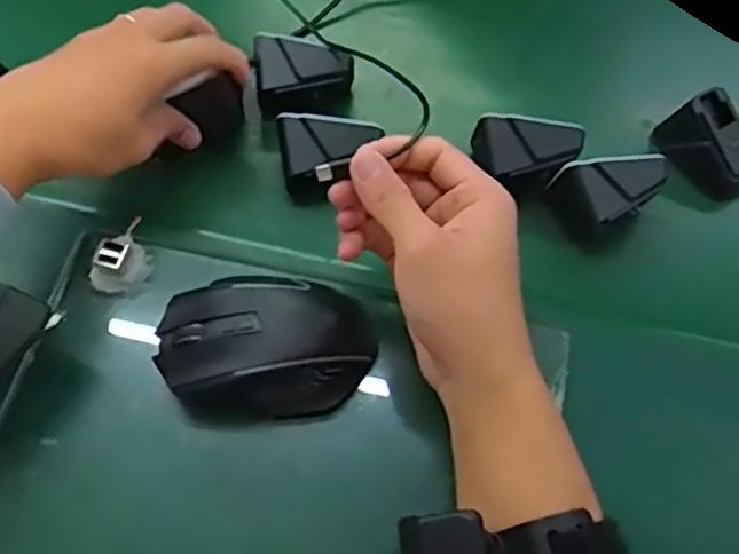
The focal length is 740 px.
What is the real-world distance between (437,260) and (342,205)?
64 millimetres

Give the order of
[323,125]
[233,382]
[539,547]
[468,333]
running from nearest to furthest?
[539,547] < [468,333] < [233,382] < [323,125]

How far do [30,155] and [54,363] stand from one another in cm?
11.7

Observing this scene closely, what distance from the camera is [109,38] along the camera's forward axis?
413mm

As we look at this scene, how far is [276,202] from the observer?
49.4cm

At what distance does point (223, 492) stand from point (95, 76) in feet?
0.772

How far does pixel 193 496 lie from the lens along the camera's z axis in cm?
39.7

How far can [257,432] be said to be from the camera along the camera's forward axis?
406 millimetres

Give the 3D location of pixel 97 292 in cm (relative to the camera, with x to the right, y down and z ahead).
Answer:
(-15.8, 0.9, 43.2)

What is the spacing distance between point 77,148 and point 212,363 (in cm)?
13.6

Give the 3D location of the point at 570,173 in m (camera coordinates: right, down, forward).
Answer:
(0.122, -0.063, 0.452)

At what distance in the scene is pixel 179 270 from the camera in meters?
0.445

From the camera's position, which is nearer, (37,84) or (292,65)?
(37,84)

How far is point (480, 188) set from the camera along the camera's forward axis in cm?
36.8

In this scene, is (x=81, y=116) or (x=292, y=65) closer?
(x=81, y=116)

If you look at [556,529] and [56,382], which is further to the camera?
[56,382]

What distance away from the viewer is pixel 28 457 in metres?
0.397

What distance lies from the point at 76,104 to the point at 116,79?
0.084ft

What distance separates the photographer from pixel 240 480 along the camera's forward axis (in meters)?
0.399

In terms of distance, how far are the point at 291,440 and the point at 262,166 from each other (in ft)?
0.624

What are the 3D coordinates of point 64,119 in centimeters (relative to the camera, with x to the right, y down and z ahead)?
(-16.1, -8.3, 39.1)

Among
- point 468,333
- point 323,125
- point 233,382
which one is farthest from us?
point 323,125

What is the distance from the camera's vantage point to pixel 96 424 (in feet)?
1.331
